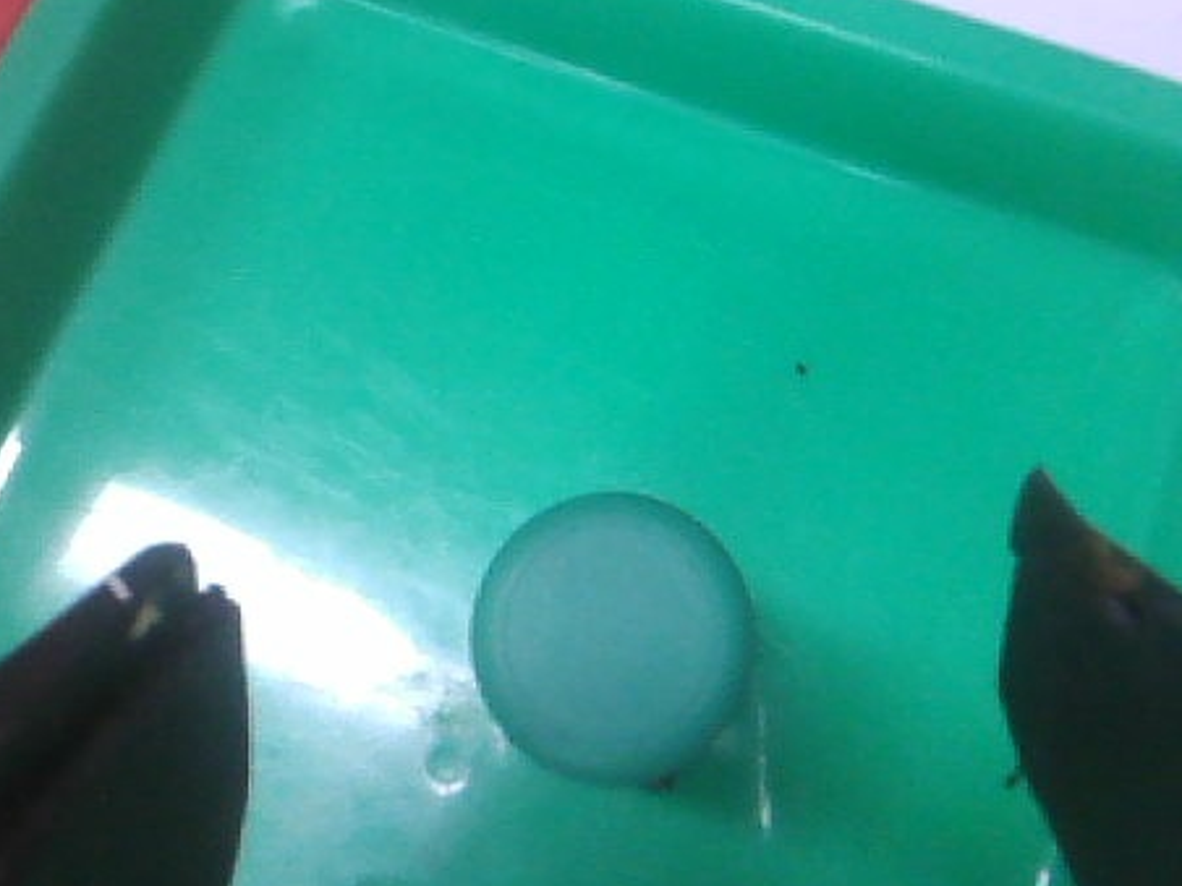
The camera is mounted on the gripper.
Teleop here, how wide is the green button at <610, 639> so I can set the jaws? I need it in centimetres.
That'd be about 3.7 centimetres.
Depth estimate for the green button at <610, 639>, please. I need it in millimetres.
About 169 millimetres.
